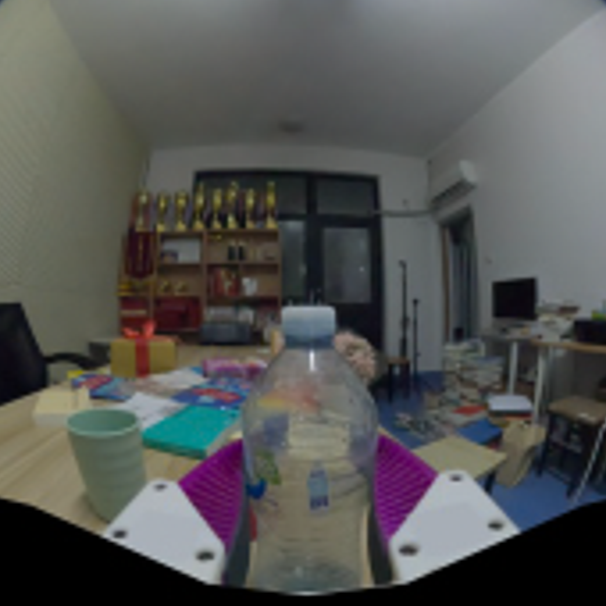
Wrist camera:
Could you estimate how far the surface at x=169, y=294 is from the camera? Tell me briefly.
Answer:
Depth: 3.13 m.
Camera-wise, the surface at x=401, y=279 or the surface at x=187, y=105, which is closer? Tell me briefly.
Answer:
The surface at x=187, y=105.
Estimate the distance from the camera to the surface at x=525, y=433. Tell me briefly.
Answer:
1.29 m.
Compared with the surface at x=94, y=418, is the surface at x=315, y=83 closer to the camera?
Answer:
no
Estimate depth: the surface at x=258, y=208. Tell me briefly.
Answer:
The surface at x=258, y=208 sits about 3.29 m away.
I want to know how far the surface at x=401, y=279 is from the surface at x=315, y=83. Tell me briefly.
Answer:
Roughly 2.48 m in a straight line.
